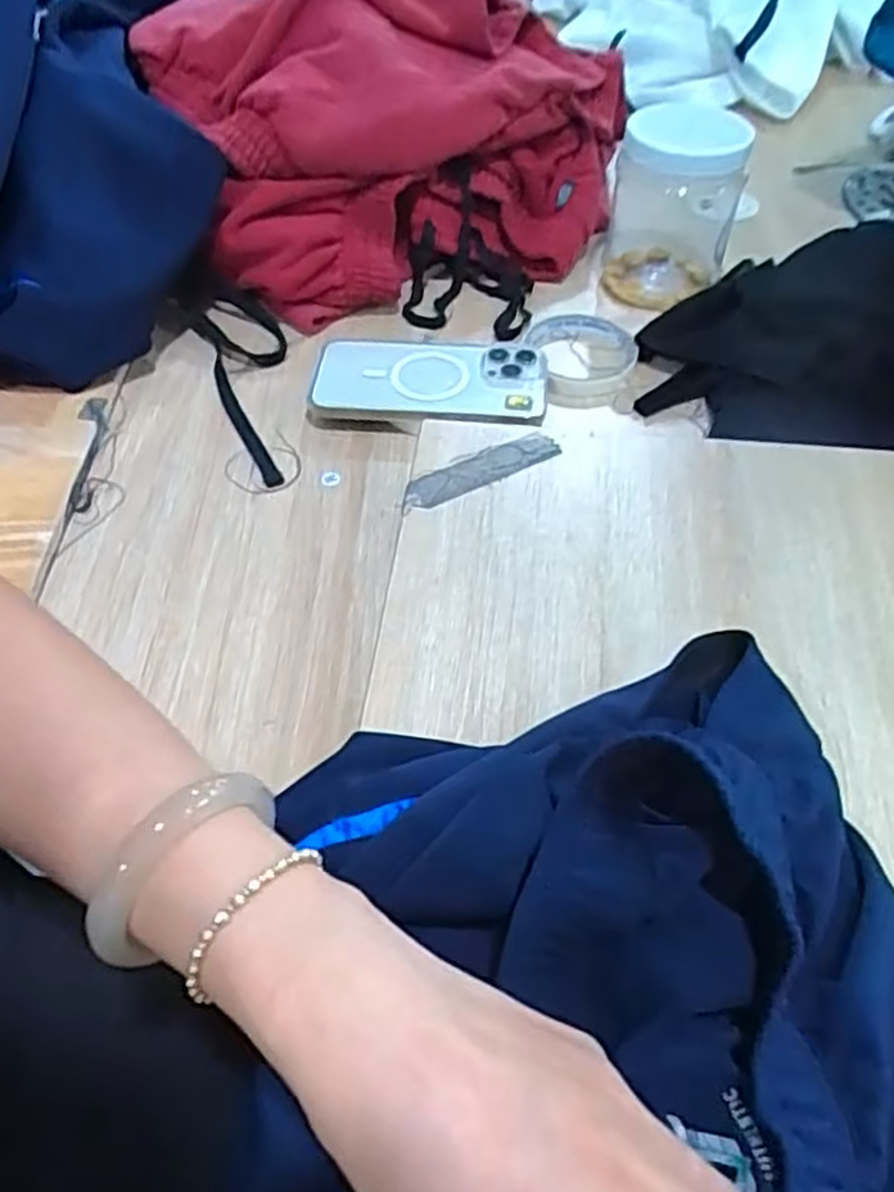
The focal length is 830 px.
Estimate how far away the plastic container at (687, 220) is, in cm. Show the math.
Edges: (695, 103), (651, 311)
Real size ≈ 16.6 cm
Size in pixels = √((695 - 651)² + (311 - 103)²) = 213 px
Distance = focal length · real size / size in pixels = 830 · 16.6 / 213 = 64.7 cm
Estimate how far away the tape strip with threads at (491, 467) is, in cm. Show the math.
Edges: (403, 501), (552, 439)
Real size ≈ 9.6 cm
Size in pixels = √((552 - 403)² + (501 - 439)²) = 161 px
Distance = focal length · real size / size in pixels = 830 · 9.6 / 161 = 49.5 cm
